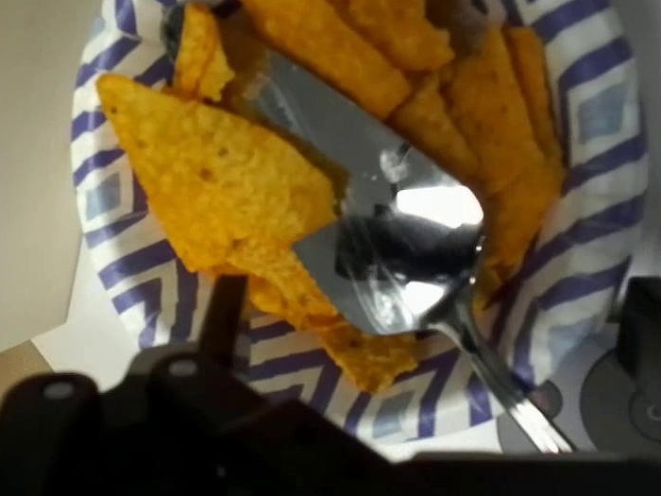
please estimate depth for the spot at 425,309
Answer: Measured from the camera, the spot at 425,309 is 17 centimetres away.
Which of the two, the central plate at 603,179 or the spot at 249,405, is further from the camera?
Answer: Comparing the spot at 249,405 and the central plate at 603,179, the more distant object is the central plate at 603,179.
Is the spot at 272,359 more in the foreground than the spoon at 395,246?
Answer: no
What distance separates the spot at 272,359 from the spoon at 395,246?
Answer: The estimated distance from the spoon at 395,246 to the spot at 272,359 is 5 centimetres.
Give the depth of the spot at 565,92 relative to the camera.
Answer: The spot at 565,92 appears at a camera distance of 15 centimetres.
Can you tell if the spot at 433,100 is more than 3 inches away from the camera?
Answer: yes
